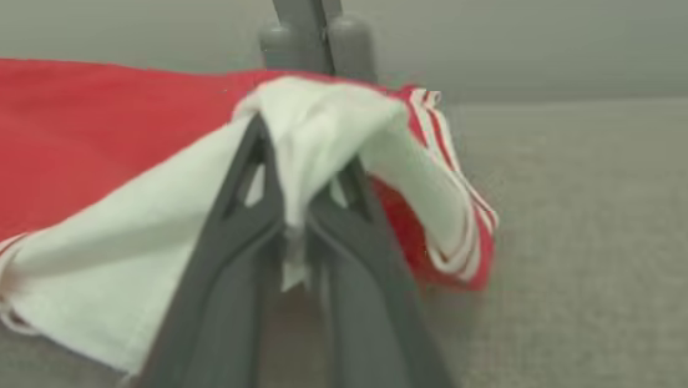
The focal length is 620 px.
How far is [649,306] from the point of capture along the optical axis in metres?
0.216

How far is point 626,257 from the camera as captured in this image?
22.8 centimetres

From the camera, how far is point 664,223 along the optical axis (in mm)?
235

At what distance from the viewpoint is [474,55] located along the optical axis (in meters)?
0.548

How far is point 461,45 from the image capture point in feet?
1.774

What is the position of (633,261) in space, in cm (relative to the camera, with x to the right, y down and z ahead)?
(10.2, 2.3, 22.7)

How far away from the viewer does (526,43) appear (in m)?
0.531

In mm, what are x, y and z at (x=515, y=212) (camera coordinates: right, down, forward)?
(66, 6, 247)

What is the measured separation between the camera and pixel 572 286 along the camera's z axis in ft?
0.733

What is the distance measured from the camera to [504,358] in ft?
0.689

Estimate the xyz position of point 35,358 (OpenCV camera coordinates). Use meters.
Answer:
(-0.114, 0.060, 0.229)

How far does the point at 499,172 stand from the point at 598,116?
0.187 feet

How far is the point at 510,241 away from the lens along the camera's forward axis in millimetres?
238
